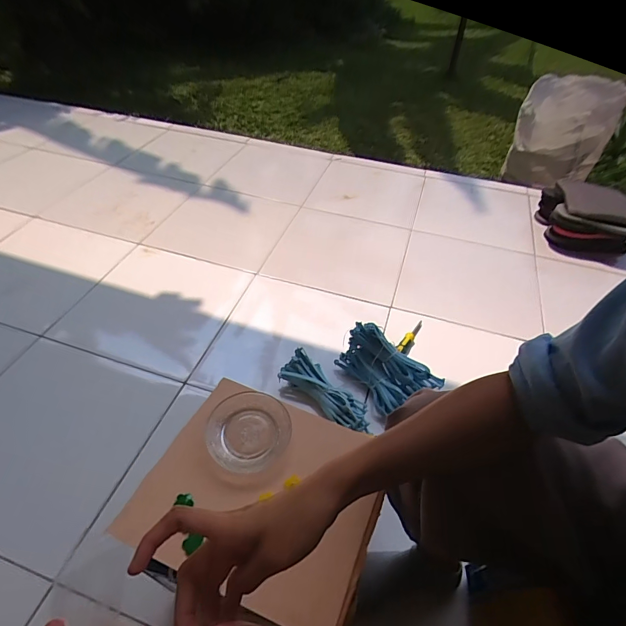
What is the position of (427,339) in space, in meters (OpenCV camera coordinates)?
(0.284, 0.065, 0.969)

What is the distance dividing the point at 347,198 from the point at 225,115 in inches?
50.57

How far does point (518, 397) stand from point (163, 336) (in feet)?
2.643

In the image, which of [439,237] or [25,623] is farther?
[439,237]

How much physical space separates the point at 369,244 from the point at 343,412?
0.719 metres

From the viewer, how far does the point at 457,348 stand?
0.967m

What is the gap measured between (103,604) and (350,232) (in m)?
1.102

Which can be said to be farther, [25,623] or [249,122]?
[249,122]

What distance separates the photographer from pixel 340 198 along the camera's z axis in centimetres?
133.0

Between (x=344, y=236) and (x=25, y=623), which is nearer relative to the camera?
(x=25, y=623)

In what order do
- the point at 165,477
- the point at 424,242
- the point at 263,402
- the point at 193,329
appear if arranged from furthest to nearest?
the point at 424,242, the point at 193,329, the point at 263,402, the point at 165,477

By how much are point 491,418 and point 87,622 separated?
0.652m

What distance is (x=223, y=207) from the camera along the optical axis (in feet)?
4.149

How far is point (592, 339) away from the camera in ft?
0.915

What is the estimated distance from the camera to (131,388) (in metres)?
0.857

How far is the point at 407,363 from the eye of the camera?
809 millimetres

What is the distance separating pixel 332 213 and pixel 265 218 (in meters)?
0.230

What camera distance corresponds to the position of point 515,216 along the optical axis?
1290 millimetres

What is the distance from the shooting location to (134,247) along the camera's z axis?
112.6cm

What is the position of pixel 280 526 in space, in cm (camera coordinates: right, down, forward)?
(-2.2, 14.5, 26.2)

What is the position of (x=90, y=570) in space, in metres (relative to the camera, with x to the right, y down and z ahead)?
(-0.359, 0.414, 0.620)

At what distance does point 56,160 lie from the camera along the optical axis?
1.479m

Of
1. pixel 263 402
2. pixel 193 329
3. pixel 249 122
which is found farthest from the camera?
pixel 249 122
